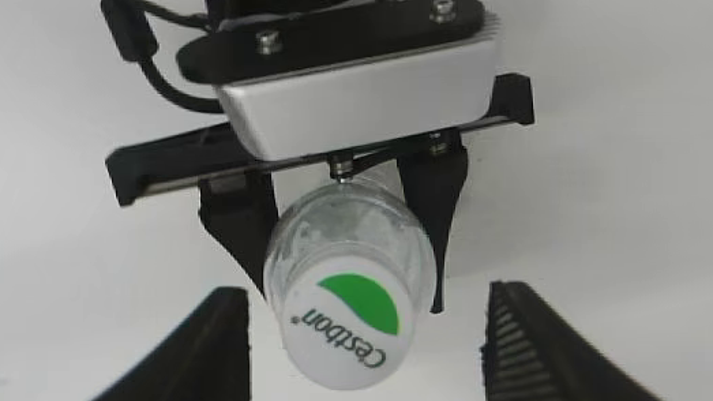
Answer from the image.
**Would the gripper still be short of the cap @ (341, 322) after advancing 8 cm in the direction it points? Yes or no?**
No.

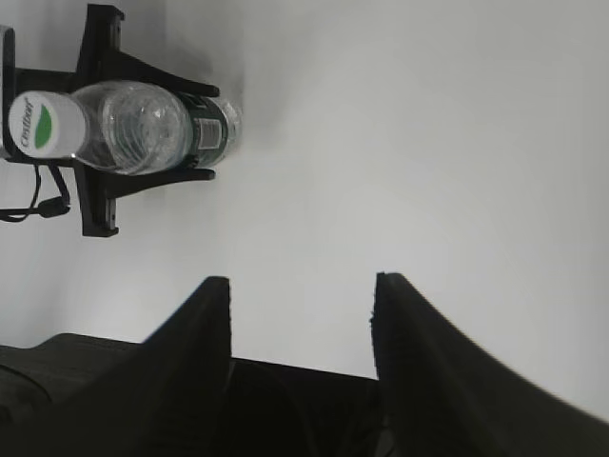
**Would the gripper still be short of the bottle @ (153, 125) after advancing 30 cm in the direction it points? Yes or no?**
No.

